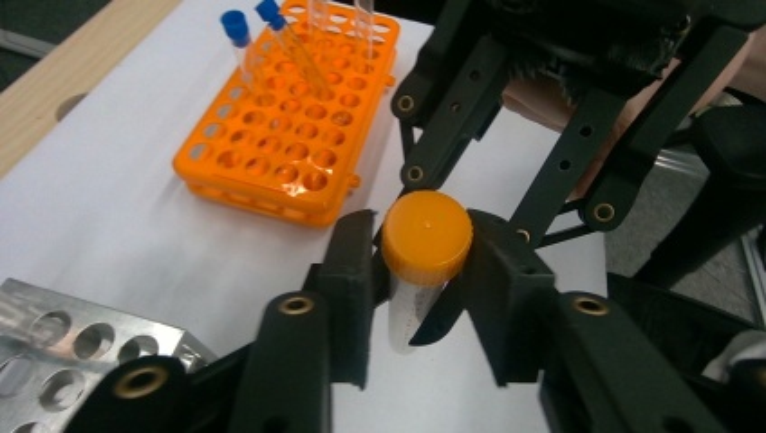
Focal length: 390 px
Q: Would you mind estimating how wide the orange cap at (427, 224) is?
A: 19 mm
